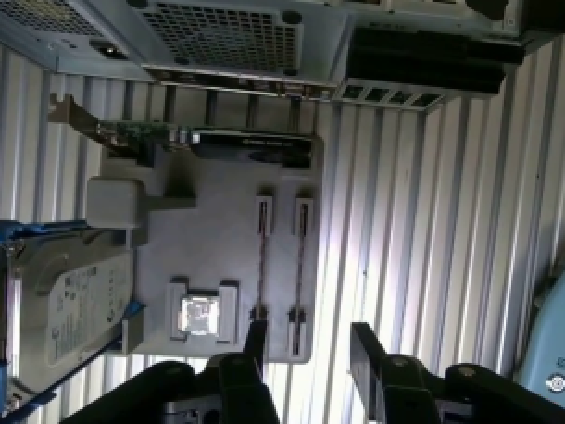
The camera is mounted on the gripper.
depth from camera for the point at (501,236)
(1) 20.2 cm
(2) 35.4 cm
2
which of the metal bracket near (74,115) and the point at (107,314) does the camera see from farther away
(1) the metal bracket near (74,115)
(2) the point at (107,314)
2
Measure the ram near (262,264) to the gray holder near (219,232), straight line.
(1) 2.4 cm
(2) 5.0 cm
2
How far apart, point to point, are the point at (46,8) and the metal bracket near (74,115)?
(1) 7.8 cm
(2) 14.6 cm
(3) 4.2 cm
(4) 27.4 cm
1
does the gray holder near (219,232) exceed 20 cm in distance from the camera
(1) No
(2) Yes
2
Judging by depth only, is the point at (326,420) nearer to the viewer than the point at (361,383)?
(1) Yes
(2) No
2
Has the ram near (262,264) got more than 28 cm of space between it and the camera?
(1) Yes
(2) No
1
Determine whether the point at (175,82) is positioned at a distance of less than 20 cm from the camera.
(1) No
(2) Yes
1
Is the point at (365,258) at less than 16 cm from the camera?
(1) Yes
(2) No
2
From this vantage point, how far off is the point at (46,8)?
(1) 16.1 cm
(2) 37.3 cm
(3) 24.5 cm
3
